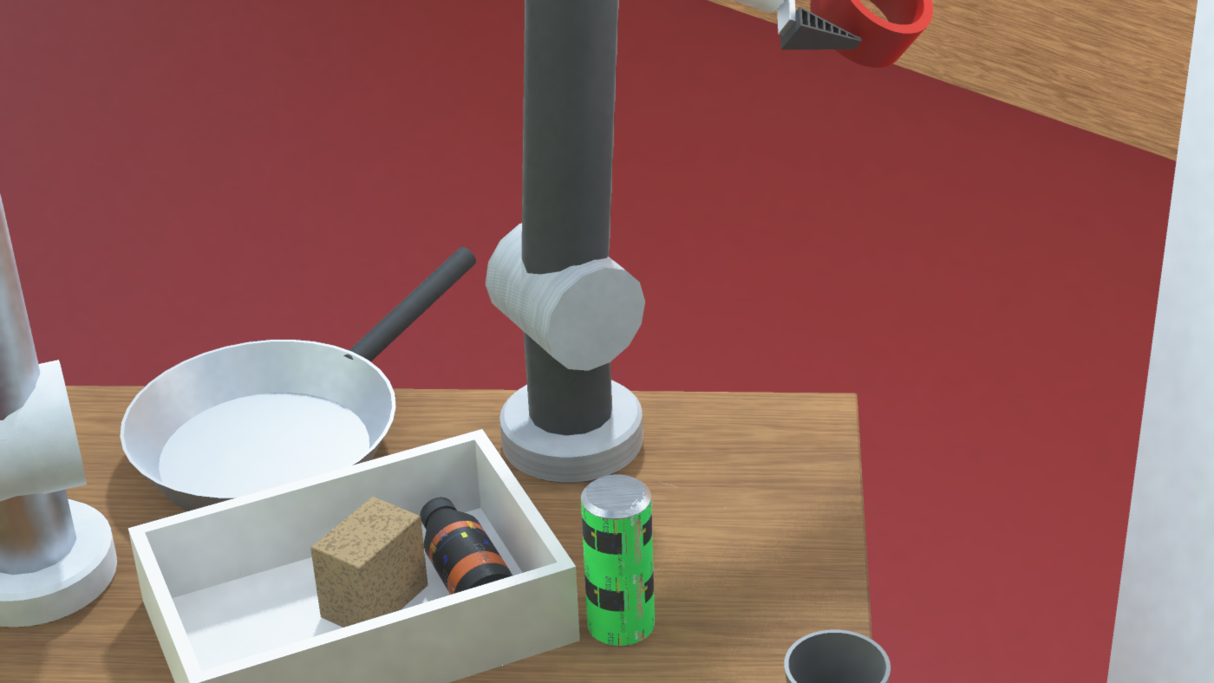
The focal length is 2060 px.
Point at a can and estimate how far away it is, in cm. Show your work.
Pixel: (618, 560)
Edges: (584, 561), (652, 559)
Apparent size = √((652 - 584)² + (561 - 559)²) = 68 px
Actual size ≈ 5.1 cm
Depth = focal length · actual size / apparent size = 2060 · 5.1 / 68 = 154.5 cm
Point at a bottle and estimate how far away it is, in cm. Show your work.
Pixel: (460, 548)
Edges: (431, 562), (484, 530)
Apparent size = √((484 - 431)² + (562 - 530)²) = 62 px
Actual size ≈ 4.9 cm
Depth = focal length · actual size / apparent size = 2060 · 4.9 / 62 = 162.8 cm
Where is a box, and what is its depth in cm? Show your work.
Pixel: (369, 563)
Edges: (314, 568), (424, 552)
Apparent size = √((424 - 314)² + (568 - 552)²) = 111 px
Actual size ≈ 9.0 cm
Depth = focal length · actual size / apparent size = 2060 · 9.0 / 111 = 167.0 cm
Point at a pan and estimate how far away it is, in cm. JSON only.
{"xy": [270, 408], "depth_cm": 188.5}
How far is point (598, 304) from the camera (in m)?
1.701
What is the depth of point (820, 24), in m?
1.721
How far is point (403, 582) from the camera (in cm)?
163.6
